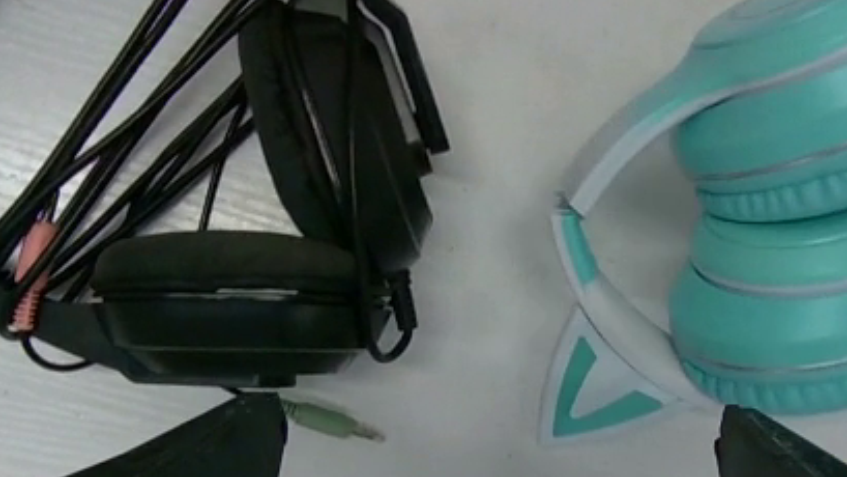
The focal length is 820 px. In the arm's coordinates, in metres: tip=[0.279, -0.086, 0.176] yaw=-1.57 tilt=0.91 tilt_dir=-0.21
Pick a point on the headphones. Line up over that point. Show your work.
Headphones: at (829, 218)
Spot straight below the gripper: (398, 371)
Offset right in the image ≈ 0.099 m
Offset up in the image ≈ 0.047 m
Image right, in the arm's axes = (cos(yaw), sin(yaw)) = (cos(-1.57), sin(-1.57)) = (0.001, -1.000)
Image up, in the arm's axes = (-sin(yaw), cos(yaw)) = (1.000, 0.001)
Move = offset right · image right + offset up · image up = 0.099 · (0.001, -1.000) + 0.047 · (1.000, 0.001) = (0.047, -0.099) m
Goal = tip + move = (0.279, -0.086) + (0.047, -0.099) = (0.326, -0.185) m
Length of the move = √(0.047² + (-0.099)²) = 0.110 m
Lined up already (within 0.02 m)? 0.110 ≥ 0.02, so no
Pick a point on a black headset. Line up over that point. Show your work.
Black headset: at (259, 270)
Spot straight below the gripper: (398, 371)
Offset right in the image ≈ -0.047 m
Offset up in the image ≈ 0.032 m
Image right, in the arm's axes = (cos(yaw), sin(yaw)) = (cos(-1.57), sin(-1.57)) = (0.001, -1.000)
Image up, in the arm's axes = (-sin(yaw), cos(yaw)) = (1.000, 0.001)
Move = offset right · image right + offset up · image up = -0.047 · (0.001, -1.000) + 0.032 · (1.000, 0.001) = (0.032, 0.047) m
Goal = tip + move = (0.279, -0.086) + (0.032, 0.047) = (0.311, -0.039) m
Length of the move = √(0.032² + 0.047²) = 0.057 m
Lined up already (within 0.02 m)? 0.057 ≥ 0.02, so no
